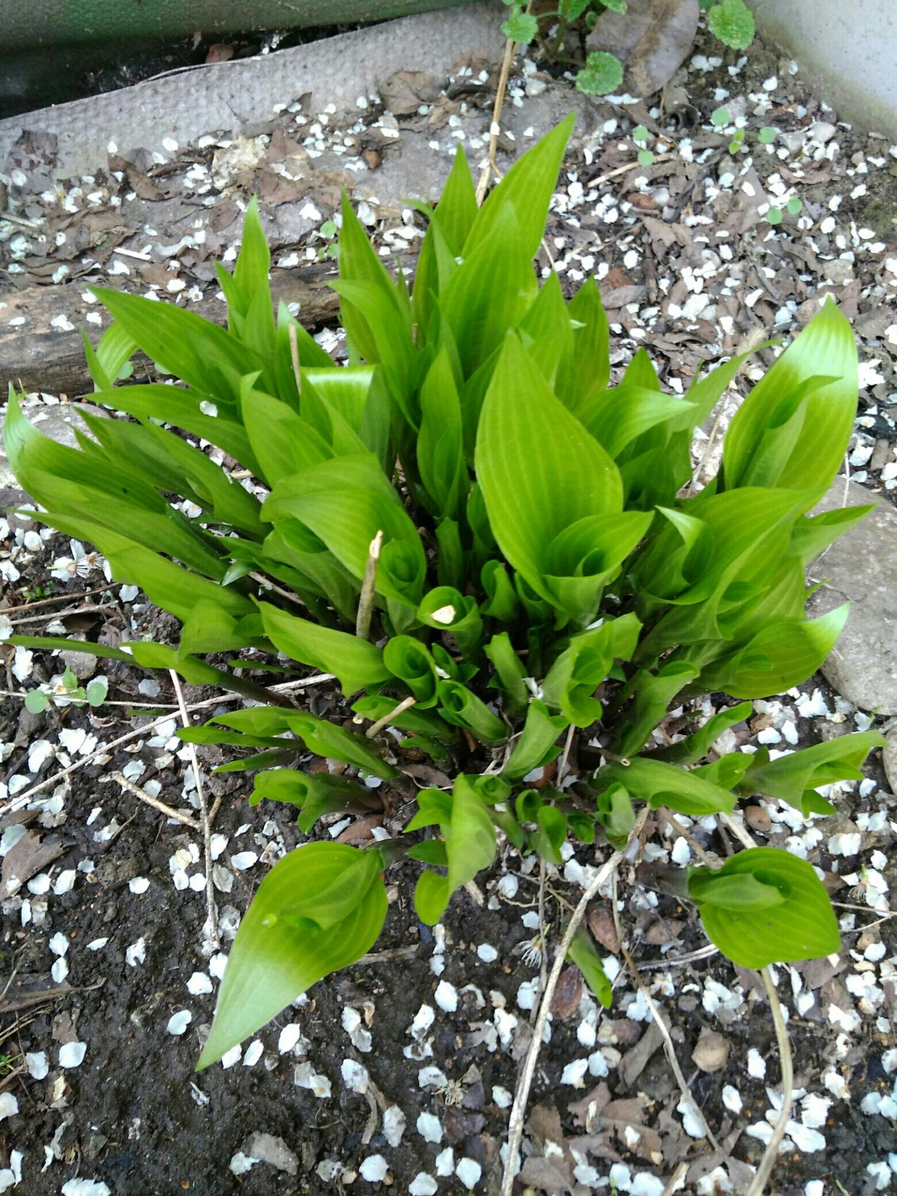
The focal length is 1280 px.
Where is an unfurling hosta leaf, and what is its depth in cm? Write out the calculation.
Location: (294, 946)
Edge pixels: (196, 1065), (373, 850)
Size in pixels = sqrt((373 - 196)^2 + (1065 - 850)^2) = 278 px
Actual size ≈ 12.2 cm
Depth = focal length * actual size / size in pixels = 1280 * 12.2 / 278 = 56.2 cm
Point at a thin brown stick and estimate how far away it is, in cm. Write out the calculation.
Location: (202, 817)
Edge pixels: (171, 668), (216, 948)
Size in pixels = sqrt((216 - 171)^2 + (948 - 668)^2) = 284 px
Actual size ≈ 15.9 cm
Depth = focal length * actual size / size in pixels = 1280 * 15.9 / 284 = 71.7 cm
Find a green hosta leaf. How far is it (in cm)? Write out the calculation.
Location: (536, 467)
Edge pixels: (512, 338), (576, 613)
Size in pixels = sqrt((576 - 512)^2 + (613 - 338)^2) = 282 px
Actual size ≈ 11.7 cm
Depth = focal length * actual size / size in pixels = 1280 * 11.7 / 282 = 53.1 cm
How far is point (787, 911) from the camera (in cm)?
57.9
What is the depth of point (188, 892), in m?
0.736
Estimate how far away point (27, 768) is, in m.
0.802
